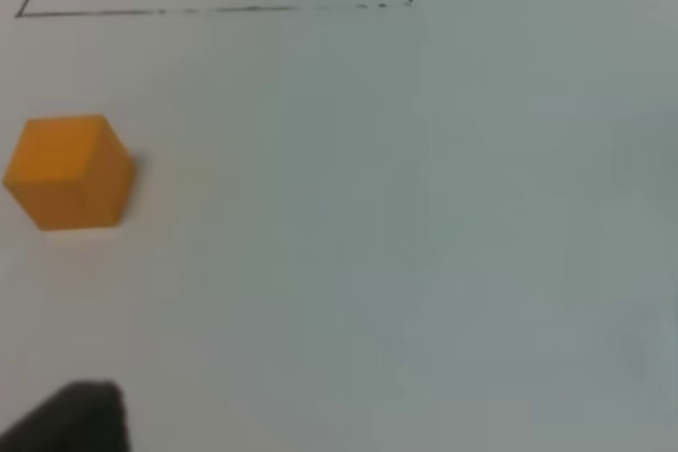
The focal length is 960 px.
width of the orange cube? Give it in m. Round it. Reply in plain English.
About 0.06 m, judging by the image.
